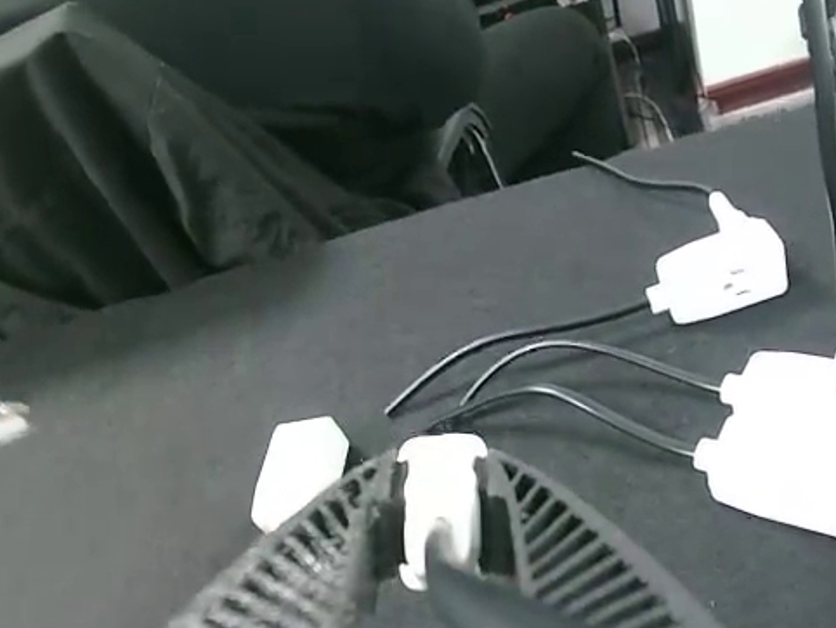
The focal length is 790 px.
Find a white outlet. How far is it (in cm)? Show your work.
Location: (722, 273)
Endpoints: (681, 325), (766, 219)
Size in pixels = √((766 - 681)² + (325 - 219)²) = 136 px
Physical size ≈ 5.2 cm
Distance from the camera = focal length × physical size / size in pixels = 790 × 5.2 / 136 = 30.2 cm
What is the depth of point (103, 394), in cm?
45.6
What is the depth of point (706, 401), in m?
0.292
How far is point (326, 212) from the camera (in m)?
0.478
